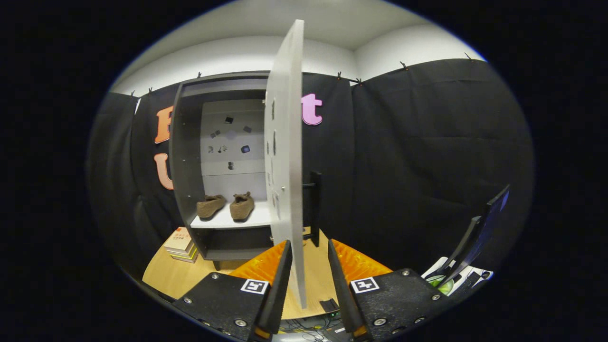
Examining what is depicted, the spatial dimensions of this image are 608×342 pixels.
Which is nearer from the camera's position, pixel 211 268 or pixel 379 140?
pixel 211 268

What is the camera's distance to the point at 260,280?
72 mm

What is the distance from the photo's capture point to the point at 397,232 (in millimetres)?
766

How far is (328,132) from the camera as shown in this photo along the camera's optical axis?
0.938 metres

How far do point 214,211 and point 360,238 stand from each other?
0.976 meters

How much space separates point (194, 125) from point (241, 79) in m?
0.325

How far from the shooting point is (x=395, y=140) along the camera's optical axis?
0.751m

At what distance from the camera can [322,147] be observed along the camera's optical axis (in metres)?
0.945

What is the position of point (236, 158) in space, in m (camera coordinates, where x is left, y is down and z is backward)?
(0.352, -0.105, -0.704)

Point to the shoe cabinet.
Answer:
[187, 157]

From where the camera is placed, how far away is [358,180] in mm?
1021

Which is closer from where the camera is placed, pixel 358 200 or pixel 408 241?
pixel 408 241

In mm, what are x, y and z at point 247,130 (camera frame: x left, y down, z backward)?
(302, -267, -703)

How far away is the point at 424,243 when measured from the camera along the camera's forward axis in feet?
1.969

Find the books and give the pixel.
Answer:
[181, 242]

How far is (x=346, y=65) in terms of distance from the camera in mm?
1115

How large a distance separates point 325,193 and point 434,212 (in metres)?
0.683

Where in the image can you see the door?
(285, 142)

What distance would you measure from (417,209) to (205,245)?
1057 mm

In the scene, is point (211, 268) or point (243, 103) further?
point (243, 103)
